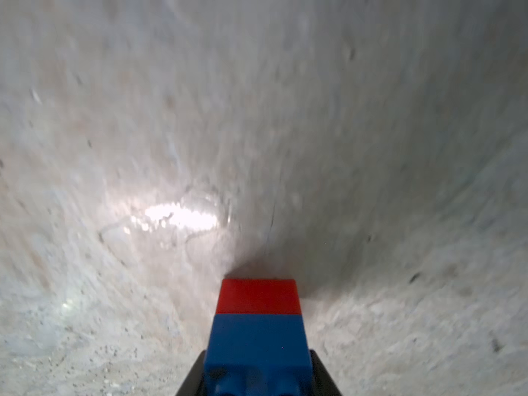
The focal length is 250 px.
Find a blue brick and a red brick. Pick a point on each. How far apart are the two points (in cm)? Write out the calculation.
Blue brick: pixel (257, 333), depth ≈ 8.2 cm
Red brick: pixel (257, 296), depth ≈ 10.0 cm
Offset in the image plane ≈ 0.6 cm
Depth offset = 10.0 - 8.2 = 1.8 cm
Total distance = sqrt(offset in the image plane^2 + depth offset^2) = sqrt(0.6^2 + 1.8^2) = 1.9 cm
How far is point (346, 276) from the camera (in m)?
0.110
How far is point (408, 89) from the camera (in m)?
0.077
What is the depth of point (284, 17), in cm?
7.1
